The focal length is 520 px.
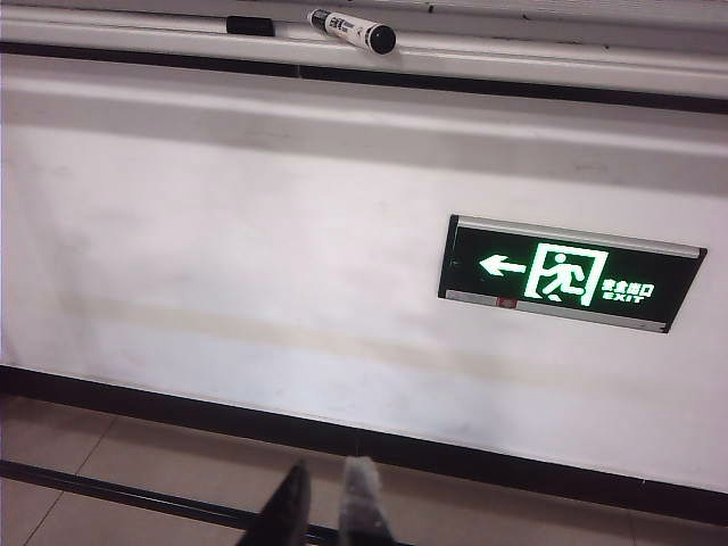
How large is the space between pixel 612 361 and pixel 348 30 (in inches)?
32.11

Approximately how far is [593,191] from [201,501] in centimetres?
99.4

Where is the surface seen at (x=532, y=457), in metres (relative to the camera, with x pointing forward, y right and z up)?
(1.128, 0.352, -0.405)

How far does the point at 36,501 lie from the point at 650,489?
4.356 ft

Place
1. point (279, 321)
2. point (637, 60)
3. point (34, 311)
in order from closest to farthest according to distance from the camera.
point (637, 60), point (279, 321), point (34, 311)

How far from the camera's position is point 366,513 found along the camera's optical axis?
80 millimetres

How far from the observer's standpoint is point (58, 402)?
1.299 metres

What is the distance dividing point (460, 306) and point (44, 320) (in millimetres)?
881

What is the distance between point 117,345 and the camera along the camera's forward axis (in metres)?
1.125

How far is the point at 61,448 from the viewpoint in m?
1.216

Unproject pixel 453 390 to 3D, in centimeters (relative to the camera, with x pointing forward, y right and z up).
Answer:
(104.3, 16.7, -24.1)

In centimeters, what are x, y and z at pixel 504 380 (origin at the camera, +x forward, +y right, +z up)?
(100.3, 25.9, -21.1)

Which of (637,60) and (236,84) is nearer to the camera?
(637,60)

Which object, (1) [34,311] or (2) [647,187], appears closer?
(2) [647,187]

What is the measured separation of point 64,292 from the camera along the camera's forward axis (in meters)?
1.054

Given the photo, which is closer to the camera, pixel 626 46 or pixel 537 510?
pixel 626 46

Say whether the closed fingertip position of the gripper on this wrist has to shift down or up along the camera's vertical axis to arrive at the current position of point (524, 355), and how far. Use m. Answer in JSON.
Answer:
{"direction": "down", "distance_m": 0.118}

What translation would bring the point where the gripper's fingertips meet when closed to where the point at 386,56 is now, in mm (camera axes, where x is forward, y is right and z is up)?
(242, 19, 177)

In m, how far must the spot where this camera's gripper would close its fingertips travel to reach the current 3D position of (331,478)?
1.168

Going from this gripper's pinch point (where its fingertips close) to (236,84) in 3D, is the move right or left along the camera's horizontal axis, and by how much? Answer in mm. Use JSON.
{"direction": "left", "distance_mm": 180}

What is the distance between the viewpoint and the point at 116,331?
109.9cm

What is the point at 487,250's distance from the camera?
826mm

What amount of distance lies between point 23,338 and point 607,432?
50.22 inches

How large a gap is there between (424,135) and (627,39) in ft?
1.228

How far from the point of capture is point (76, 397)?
1276 mm

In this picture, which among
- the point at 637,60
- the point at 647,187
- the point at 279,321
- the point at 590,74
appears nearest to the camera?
the point at 590,74

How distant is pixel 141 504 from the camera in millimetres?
1113
